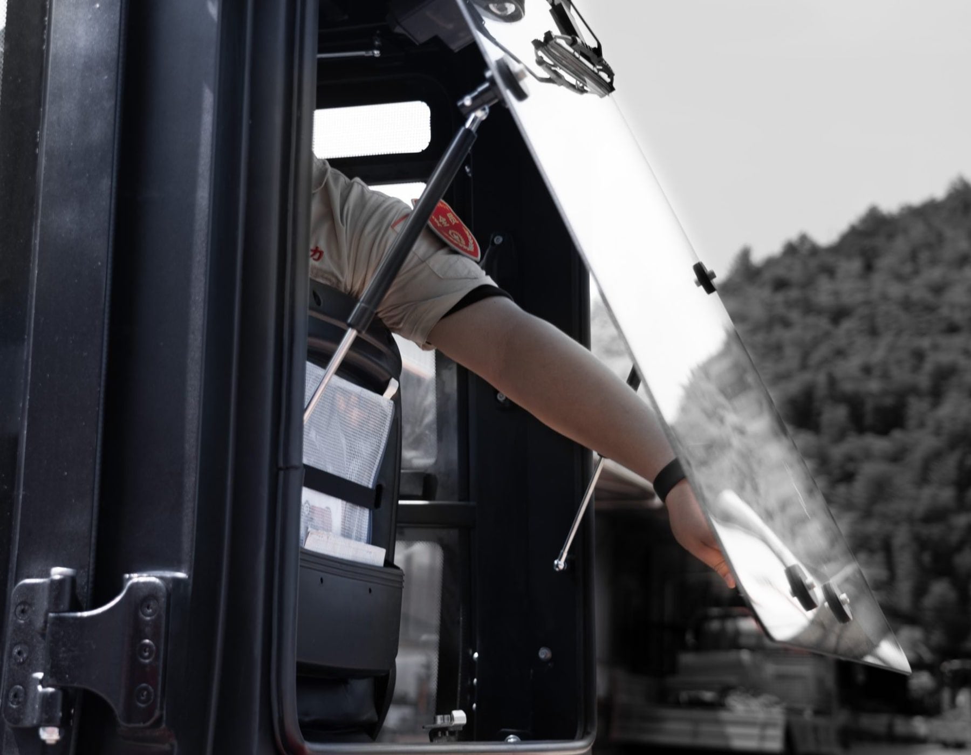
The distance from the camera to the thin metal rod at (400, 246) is 2.43m.
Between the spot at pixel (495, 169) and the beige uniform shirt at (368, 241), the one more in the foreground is the beige uniform shirt at (368, 241).
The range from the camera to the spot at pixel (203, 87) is 2.14m.
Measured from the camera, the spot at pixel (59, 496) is 2.08m away.
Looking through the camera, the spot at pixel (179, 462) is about 2.07m away.
